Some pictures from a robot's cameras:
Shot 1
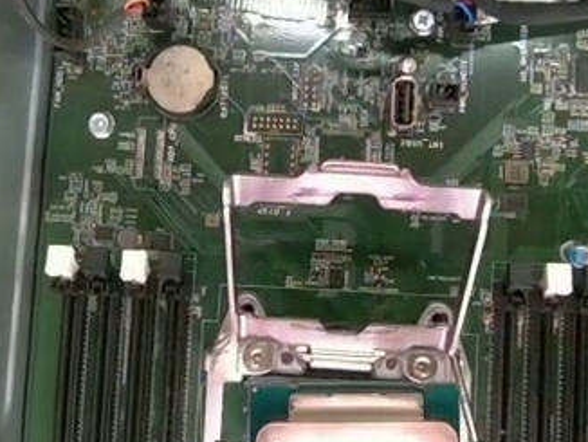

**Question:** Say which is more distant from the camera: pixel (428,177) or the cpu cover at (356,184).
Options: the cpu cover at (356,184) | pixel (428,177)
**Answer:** pixel (428,177)

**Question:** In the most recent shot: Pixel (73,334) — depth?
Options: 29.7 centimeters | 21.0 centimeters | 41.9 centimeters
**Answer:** 21.0 centimeters

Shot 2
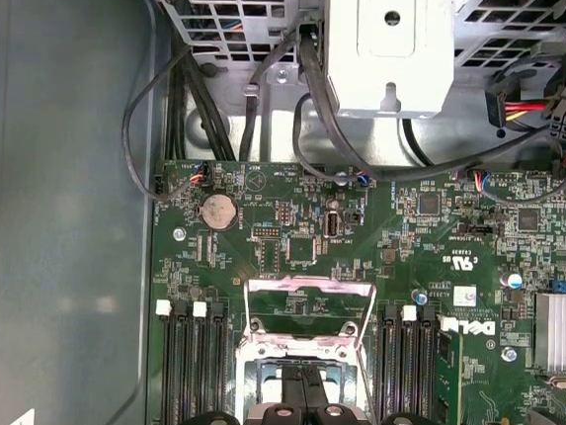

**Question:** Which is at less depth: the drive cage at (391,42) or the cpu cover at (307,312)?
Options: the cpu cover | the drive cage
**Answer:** the drive cage

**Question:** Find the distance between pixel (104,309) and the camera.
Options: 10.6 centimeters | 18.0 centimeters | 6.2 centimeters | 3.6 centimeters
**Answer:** 18.0 centimeters

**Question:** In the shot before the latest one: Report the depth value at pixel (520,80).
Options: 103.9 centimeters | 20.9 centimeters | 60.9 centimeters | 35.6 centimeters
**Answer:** 20.9 centimeters

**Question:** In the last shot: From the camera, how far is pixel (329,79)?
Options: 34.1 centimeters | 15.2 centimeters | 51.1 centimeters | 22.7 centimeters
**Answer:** 15.2 centimeters

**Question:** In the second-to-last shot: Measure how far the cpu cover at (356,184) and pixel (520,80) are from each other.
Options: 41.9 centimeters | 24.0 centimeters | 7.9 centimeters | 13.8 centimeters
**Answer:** 7.9 centimeters

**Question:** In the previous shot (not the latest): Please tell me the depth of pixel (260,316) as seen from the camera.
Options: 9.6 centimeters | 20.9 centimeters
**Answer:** 20.9 centimeters

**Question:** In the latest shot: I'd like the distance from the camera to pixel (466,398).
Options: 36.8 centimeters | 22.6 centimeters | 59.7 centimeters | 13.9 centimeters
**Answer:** 22.6 centimeters

